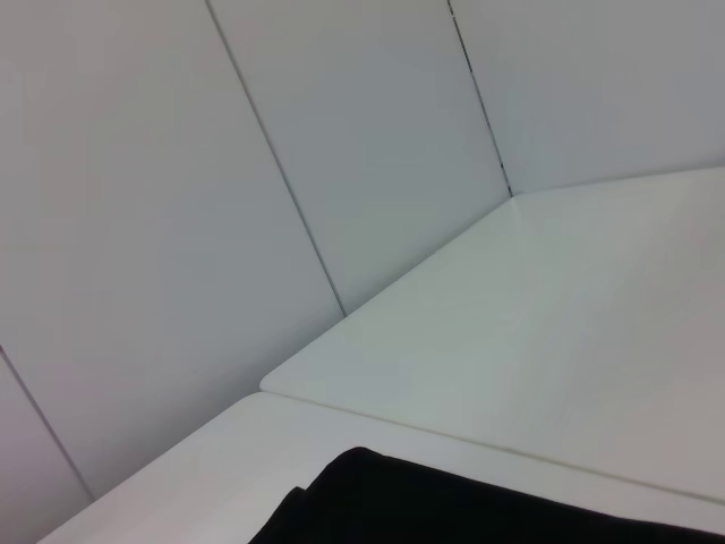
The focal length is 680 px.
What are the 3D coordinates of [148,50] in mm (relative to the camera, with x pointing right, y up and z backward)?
(-254, 259, -800)

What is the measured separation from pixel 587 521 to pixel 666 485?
57mm

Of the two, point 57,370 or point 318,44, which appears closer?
point 57,370

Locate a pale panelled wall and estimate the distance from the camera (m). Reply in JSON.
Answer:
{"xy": [228, 170], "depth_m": 0.869}

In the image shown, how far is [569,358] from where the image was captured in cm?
63.1

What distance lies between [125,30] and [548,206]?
25.00 inches

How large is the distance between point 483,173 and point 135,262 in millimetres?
582

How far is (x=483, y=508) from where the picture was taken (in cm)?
49.1

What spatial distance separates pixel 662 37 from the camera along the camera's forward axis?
0.884 metres

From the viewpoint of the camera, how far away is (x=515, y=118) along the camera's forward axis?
1088mm

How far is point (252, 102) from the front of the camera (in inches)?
34.65

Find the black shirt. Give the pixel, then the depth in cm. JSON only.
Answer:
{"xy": [453, 503], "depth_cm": 50.7}

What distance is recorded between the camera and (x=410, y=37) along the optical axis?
1.018m

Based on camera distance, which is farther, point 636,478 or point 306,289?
point 306,289

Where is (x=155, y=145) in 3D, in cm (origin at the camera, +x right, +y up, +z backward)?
(-25.1, 15.2, -81.4)

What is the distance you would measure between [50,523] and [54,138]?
43.0 cm

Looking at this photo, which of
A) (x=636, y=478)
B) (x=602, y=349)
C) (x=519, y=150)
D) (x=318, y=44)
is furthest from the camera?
(x=519, y=150)

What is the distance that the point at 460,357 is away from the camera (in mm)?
718

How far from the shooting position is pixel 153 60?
0.804 m
